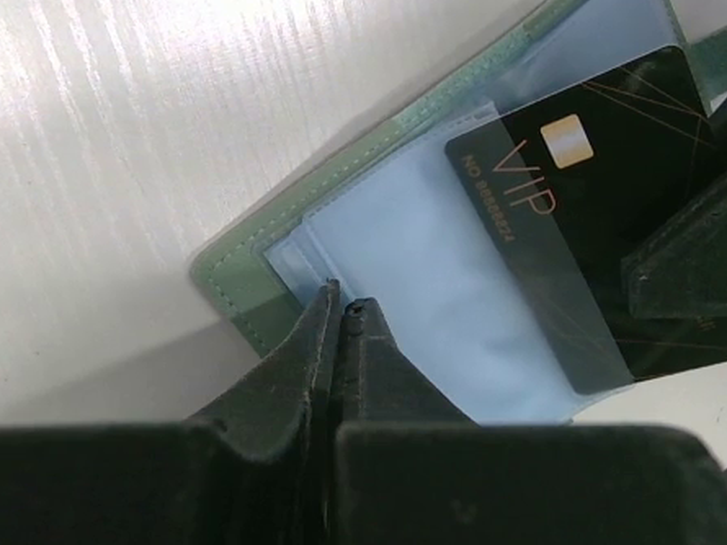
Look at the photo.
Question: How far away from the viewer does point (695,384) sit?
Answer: About 22.9 cm

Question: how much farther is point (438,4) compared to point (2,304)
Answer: About 2.9 cm

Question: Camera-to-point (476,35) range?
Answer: About 16.5 cm

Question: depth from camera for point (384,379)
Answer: About 9.5 cm

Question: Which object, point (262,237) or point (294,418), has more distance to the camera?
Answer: Point (262,237)

